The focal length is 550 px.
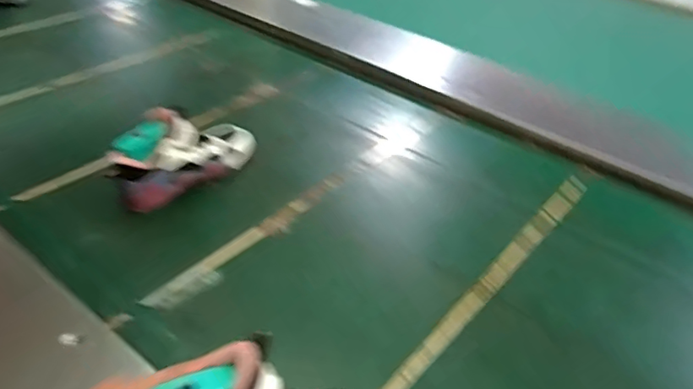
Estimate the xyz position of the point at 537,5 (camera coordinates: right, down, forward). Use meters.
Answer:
(0.875, -0.856, 2.549)

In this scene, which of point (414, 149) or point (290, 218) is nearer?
point (290, 218)

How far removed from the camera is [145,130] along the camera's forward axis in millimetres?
819

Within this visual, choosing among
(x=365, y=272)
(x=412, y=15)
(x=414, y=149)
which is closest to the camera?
(x=365, y=272)

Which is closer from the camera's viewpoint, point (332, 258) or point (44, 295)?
point (332, 258)

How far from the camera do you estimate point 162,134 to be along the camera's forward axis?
826 mm

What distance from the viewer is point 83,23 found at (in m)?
1.426

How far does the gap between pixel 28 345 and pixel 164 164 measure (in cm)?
38.5

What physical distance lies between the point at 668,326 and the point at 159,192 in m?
0.725

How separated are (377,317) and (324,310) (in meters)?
0.076

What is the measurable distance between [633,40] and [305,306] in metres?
2.264

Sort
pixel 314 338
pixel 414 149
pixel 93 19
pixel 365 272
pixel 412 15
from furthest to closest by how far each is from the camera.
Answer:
pixel 412 15 > pixel 93 19 > pixel 414 149 > pixel 365 272 > pixel 314 338

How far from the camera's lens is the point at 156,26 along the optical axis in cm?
144.9

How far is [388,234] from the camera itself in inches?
34.78

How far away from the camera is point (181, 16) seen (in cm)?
146.7

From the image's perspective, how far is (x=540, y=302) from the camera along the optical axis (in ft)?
2.407

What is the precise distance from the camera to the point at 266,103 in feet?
3.681

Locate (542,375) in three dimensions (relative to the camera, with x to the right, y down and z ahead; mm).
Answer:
(254, 235, 693)

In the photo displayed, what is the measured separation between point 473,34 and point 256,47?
1.395 m

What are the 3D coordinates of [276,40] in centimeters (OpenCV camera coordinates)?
(-16.3, -36.2, 134.6)

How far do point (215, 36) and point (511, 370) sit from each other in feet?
3.295

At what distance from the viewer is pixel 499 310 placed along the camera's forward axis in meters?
0.745

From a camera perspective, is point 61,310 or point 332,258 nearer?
point 332,258
